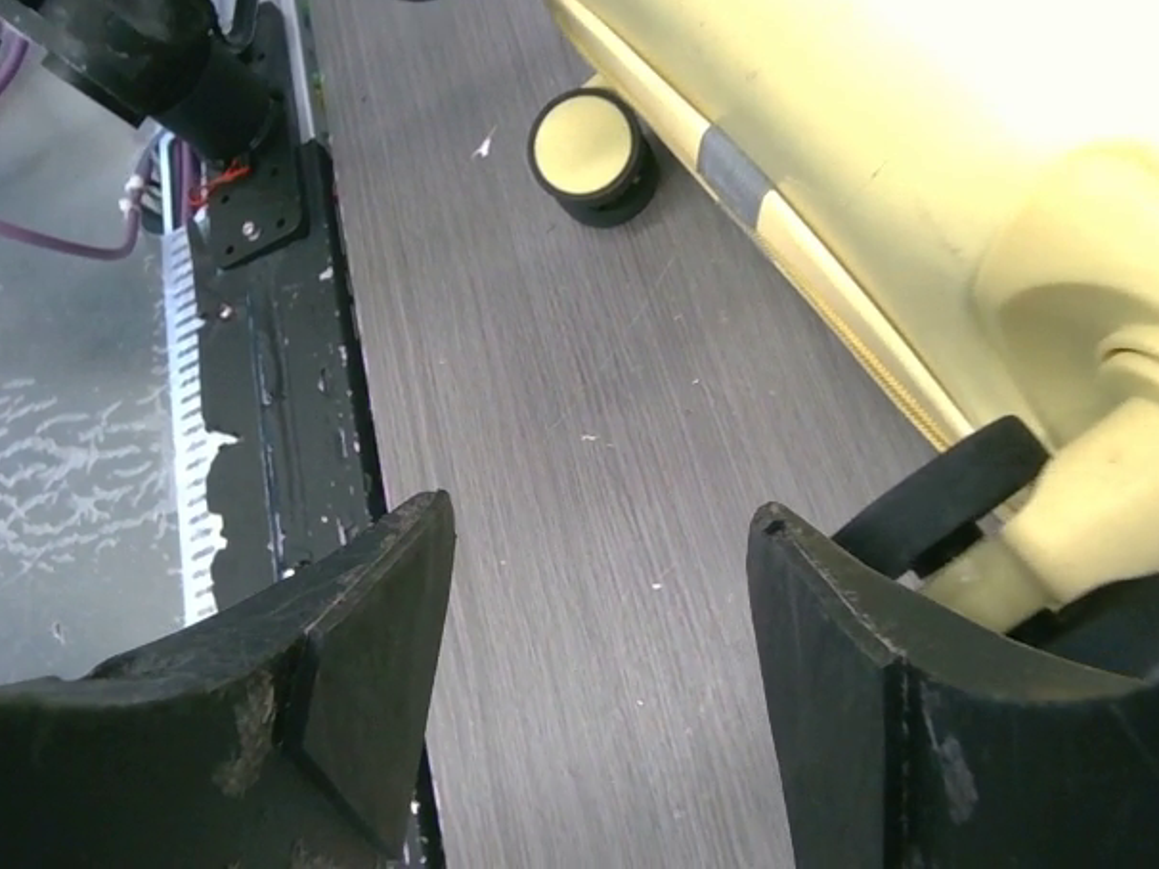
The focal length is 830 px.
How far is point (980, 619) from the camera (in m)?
0.15
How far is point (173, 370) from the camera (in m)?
0.51
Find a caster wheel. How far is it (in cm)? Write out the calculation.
Location: (591, 159)
Edges: (560, 96), (623, 221)
Size in pixels = sqrt((623 - 560)**2 + (221 - 96)**2) = 140 px
True size ~ 6.6 cm
Depth = focal length * true size / size in pixels = 830 * 6.6 / 140 = 39.1 cm
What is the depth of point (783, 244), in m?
0.23
